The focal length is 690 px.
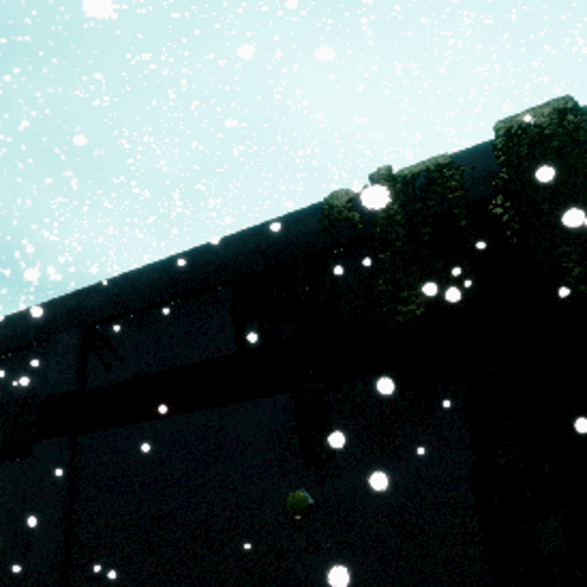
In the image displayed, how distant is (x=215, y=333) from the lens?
536 inches

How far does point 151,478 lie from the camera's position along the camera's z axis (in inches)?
523

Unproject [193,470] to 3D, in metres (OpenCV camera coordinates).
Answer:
(-1.96, 3.31, 12.84)

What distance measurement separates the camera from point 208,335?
44.9ft

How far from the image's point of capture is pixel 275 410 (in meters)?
12.4

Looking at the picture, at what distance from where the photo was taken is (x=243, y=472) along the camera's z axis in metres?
12.3

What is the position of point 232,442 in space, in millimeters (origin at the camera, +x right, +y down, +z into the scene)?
(-1207, 2721, 12603)

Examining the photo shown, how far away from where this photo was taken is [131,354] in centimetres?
1460

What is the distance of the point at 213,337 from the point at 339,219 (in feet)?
11.3

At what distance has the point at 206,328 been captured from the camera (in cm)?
1376

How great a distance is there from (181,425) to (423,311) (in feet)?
17.3

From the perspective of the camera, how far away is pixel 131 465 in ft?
44.7

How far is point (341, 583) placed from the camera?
535 centimetres

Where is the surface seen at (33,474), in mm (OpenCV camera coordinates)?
(-5936, 4077, 14967)
